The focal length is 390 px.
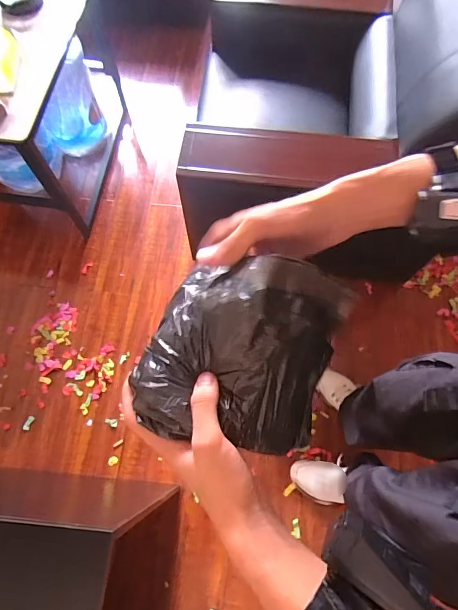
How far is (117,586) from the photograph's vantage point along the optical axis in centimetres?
112.3

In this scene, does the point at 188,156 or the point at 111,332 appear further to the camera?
the point at 111,332

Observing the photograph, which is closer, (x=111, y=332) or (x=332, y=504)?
(x=332, y=504)

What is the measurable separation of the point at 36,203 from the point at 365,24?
4.184 feet

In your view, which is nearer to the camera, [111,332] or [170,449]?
[170,449]

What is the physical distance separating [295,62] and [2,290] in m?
1.427

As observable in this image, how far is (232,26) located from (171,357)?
143.4 centimetres

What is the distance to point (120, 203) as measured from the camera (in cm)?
162.2

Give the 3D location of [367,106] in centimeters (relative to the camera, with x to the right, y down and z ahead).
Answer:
(42.8, -61.8, 122.5)

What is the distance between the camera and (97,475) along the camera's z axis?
1.263 metres

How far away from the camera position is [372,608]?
250 millimetres

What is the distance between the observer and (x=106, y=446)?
1.296 metres

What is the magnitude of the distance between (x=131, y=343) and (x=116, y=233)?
469 millimetres

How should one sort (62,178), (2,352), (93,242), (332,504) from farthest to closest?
(62,178) > (93,242) > (2,352) > (332,504)

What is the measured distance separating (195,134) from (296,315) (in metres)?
0.921

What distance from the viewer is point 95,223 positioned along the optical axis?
1.590 meters

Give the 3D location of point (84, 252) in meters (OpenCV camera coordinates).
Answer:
(-0.569, -0.210, 1.553)

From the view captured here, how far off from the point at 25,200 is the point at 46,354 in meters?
0.543

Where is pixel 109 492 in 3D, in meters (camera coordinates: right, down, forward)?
(-0.344, 0.536, 1.129)

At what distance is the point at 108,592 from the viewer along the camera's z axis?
110.6cm

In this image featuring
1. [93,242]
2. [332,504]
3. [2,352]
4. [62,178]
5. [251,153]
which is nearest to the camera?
[251,153]

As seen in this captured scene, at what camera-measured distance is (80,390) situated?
4.462 ft

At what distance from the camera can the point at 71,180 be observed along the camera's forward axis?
5.941ft
